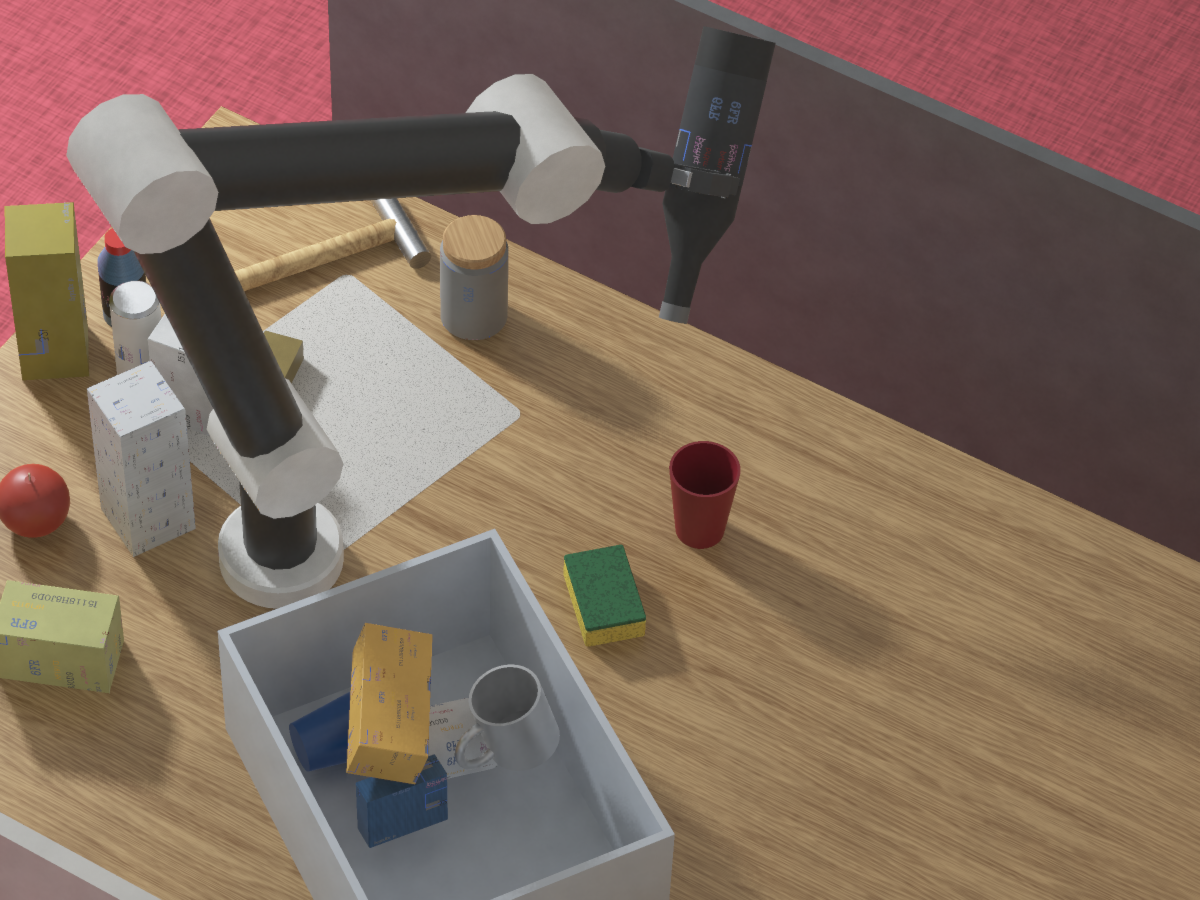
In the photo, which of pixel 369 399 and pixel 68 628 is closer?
pixel 68 628

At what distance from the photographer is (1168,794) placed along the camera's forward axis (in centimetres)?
387.7

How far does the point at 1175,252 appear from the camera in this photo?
4.11 meters

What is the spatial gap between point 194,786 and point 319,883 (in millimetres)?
206

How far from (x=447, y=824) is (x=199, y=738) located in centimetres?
27.2

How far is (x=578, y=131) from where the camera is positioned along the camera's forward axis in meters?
3.66

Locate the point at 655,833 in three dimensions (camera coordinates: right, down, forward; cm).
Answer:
(5.3, 36.5, 365.6)

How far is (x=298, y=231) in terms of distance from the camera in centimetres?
431.3

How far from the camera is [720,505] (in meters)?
3.99

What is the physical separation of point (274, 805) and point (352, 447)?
0.49m

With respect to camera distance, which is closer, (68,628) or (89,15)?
(68,628)

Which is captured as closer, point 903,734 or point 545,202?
point 545,202

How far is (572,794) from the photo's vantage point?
3852 mm

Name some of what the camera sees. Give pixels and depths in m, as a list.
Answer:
- bottle [714, 148]: 3.898 m
- sponge [604, 595]: 3.969 m

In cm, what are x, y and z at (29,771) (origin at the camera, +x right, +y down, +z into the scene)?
(-57.3, 32.3, 385.3)

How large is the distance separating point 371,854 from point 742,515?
576 mm

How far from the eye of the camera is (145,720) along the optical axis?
3.90 meters

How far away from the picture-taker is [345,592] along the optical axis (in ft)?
12.45
